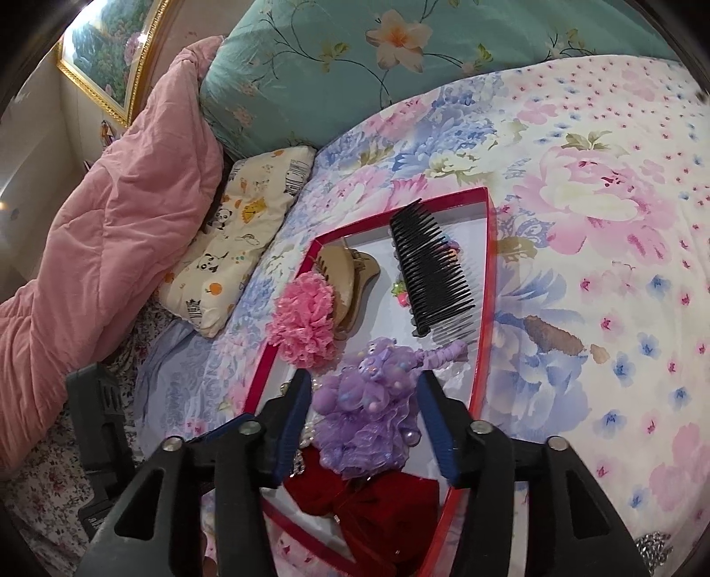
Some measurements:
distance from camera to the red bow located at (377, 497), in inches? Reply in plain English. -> The z-distance from the camera to the red bow located at (377, 497) is 5.3 inches.
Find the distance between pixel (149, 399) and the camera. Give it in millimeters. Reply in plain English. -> From the lens, pixel (149, 399) is about 444 millimeters away.
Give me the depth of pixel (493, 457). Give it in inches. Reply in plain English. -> The estimated depth of pixel (493, 457) from the camera is 2.4 inches.
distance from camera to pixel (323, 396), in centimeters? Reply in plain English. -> Pixel (323, 396) sits 16.3 centimeters from the camera.
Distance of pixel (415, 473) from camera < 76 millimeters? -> Nope.
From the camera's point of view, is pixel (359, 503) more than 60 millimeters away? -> Yep.
